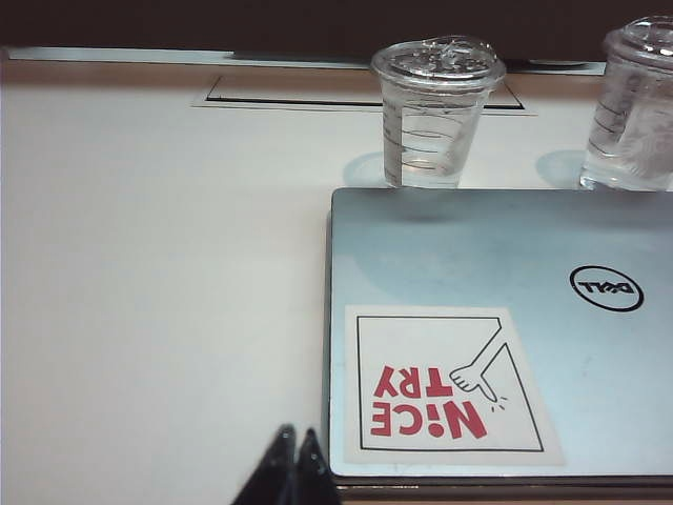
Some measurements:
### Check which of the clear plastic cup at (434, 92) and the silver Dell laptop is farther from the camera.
clear plastic cup

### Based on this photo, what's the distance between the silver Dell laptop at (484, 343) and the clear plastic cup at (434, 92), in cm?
16.9

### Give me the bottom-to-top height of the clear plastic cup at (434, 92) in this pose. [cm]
11.2

